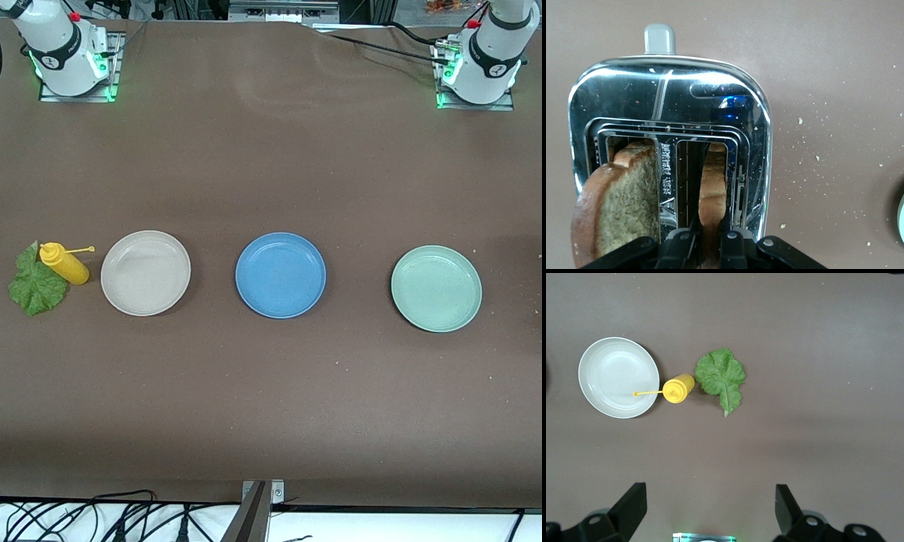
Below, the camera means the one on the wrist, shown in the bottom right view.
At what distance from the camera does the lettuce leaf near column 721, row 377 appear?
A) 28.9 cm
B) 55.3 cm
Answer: B
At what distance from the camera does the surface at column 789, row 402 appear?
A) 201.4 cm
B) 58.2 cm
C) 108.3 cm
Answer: B
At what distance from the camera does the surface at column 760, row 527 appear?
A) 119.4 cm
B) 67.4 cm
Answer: B
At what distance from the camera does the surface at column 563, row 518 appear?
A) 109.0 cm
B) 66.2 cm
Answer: B
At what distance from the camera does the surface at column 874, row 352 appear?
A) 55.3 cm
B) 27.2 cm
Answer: A
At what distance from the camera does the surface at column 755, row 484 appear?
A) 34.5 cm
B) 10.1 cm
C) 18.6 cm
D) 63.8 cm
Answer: D
